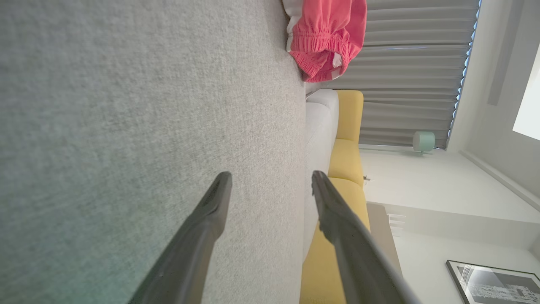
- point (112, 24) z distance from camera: 7.1 centimeters
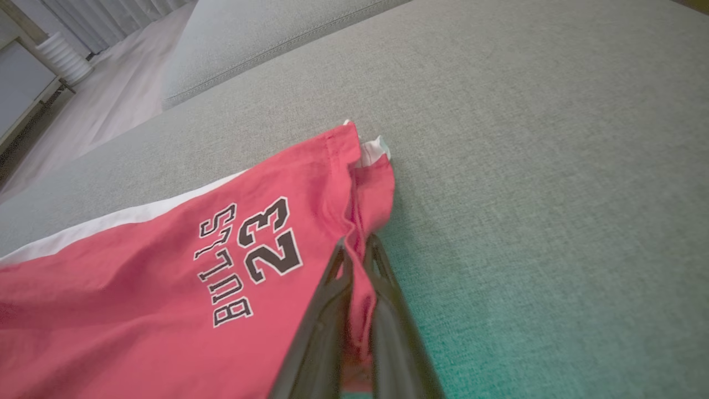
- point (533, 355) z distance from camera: 10.8 centimeters
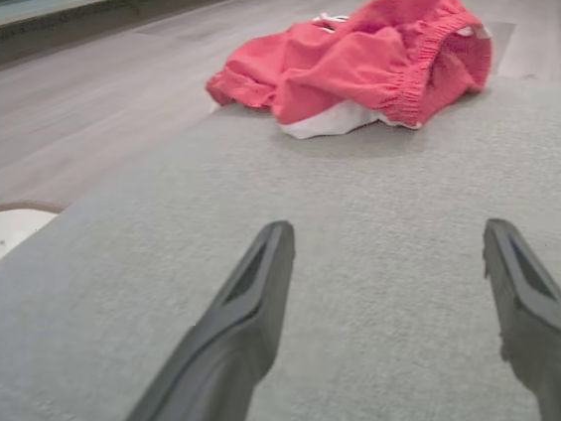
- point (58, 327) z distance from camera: 26.7 centimeters
